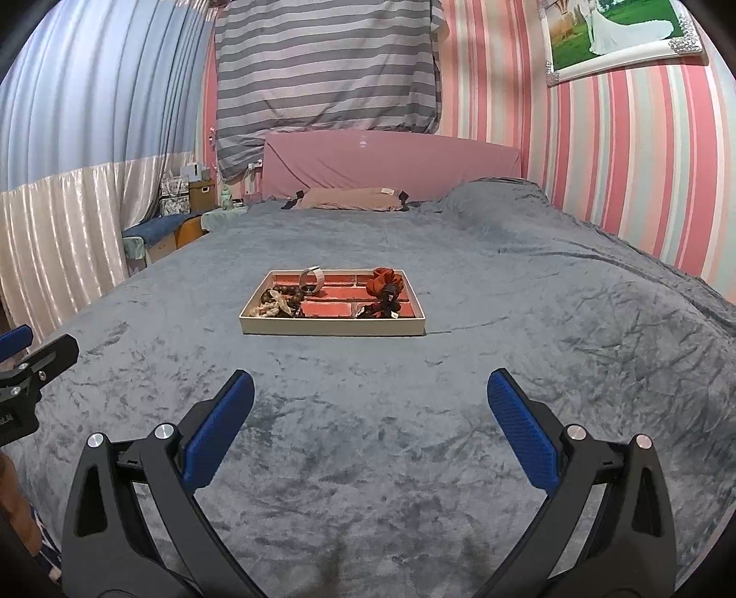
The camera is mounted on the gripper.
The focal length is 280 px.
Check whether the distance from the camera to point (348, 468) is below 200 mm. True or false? false
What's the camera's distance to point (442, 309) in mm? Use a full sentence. The distance from the camera to point (442, 309) is 592 mm.
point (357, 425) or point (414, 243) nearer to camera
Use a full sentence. From the camera's viewpoint, the closer of point (357, 425) and point (414, 243) is point (357, 425).
